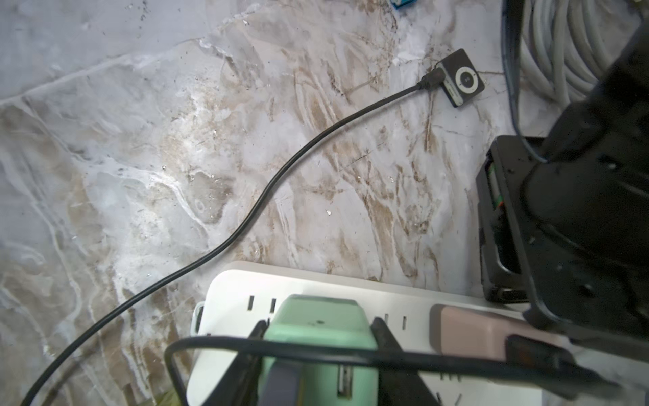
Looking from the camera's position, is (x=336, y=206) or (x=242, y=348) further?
(x=336, y=206)

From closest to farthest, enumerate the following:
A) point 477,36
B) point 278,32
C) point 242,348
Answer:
1. point 242,348
2. point 278,32
3. point 477,36

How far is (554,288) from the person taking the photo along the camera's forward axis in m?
0.098

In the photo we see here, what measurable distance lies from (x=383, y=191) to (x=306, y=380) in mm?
141

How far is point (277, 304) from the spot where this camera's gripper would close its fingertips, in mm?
44

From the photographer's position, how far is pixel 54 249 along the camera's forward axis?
0.141m

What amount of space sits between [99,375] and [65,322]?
1.42 inches

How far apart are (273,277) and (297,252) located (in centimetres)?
3.4

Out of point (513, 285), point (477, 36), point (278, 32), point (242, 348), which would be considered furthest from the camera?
point (477, 36)

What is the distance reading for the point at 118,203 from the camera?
150 millimetres

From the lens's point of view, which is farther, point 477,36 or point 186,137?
point 477,36

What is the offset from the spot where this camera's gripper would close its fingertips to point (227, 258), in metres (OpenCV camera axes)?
(-0.064, -0.014, 0.063)

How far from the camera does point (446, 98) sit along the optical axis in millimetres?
206

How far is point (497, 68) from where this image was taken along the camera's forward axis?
220 mm

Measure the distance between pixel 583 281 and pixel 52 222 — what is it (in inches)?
11.17

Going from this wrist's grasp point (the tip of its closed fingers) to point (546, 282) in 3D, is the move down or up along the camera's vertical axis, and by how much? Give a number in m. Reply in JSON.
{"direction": "up", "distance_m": 0.018}

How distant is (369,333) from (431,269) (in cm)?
13.1

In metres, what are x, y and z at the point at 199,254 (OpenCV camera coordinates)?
(-0.082, 0.034, 0.155)

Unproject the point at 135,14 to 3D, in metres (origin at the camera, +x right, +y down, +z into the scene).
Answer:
(-0.134, -0.127, 0.166)

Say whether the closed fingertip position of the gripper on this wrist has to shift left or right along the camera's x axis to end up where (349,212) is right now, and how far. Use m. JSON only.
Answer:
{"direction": "right", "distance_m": 0.023}

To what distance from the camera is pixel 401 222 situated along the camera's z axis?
0.601ft

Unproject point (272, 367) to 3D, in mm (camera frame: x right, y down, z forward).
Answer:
(-13, 43, 64)

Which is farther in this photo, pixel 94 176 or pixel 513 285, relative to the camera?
pixel 94 176

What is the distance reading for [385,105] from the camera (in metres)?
0.193

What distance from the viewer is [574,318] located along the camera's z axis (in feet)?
0.299

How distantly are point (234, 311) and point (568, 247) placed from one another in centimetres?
16.3

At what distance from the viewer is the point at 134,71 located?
16.1 centimetres
